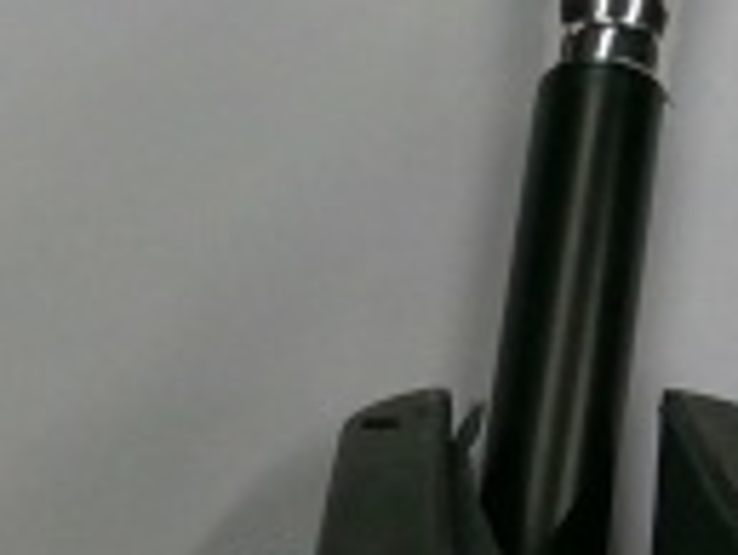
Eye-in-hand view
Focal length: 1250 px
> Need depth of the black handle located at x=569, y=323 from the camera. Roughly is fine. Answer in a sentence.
The black handle located at x=569, y=323 appears at a camera distance of 0.09m.
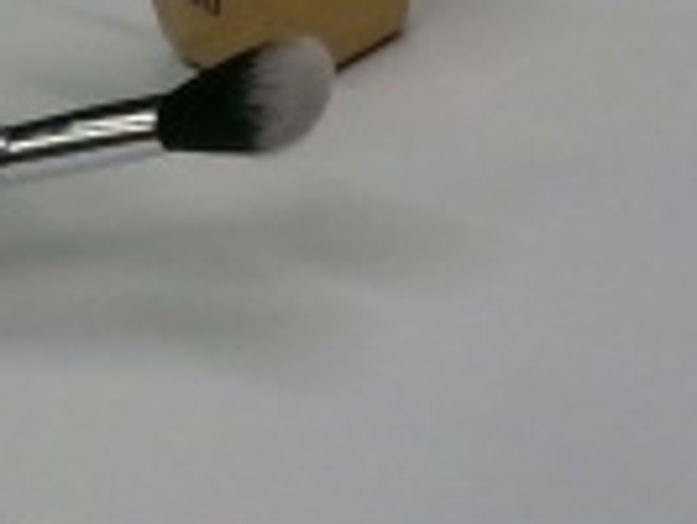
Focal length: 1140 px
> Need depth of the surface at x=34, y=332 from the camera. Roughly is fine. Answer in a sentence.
The surface at x=34, y=332 appears at a camera distance of 0.26m.
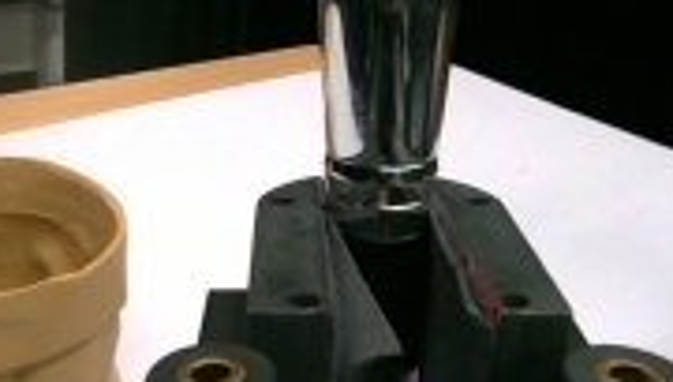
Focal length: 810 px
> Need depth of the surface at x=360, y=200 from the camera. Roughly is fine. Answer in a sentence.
The surface at x=360, y=200 appears at a camera distance of 0.08m.
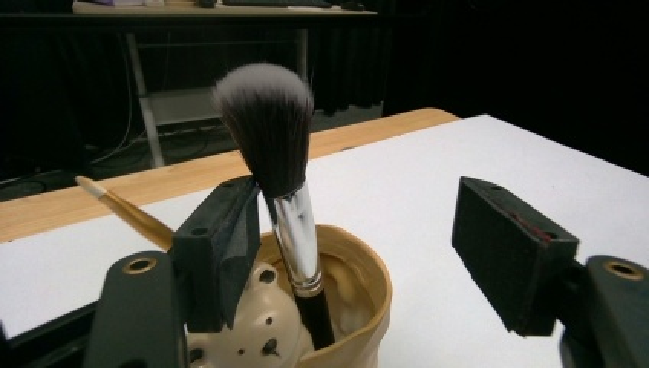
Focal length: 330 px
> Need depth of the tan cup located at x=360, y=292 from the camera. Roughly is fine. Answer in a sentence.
The tan cup located at x=360, y=292 appears at a camera distance of 0.16m.
